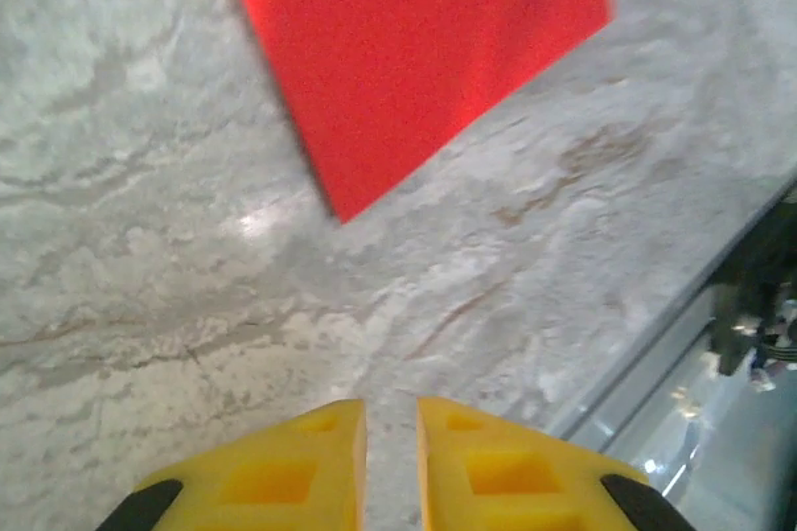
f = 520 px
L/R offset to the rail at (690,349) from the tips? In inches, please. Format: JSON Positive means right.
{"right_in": 5.7}
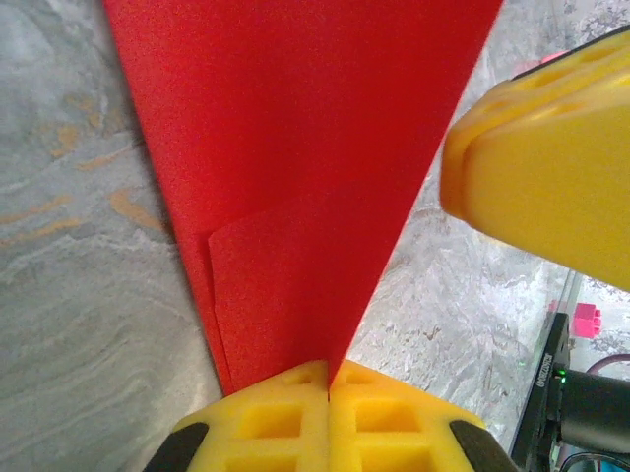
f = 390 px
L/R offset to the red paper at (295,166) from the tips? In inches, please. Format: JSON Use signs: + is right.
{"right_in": -0.3}
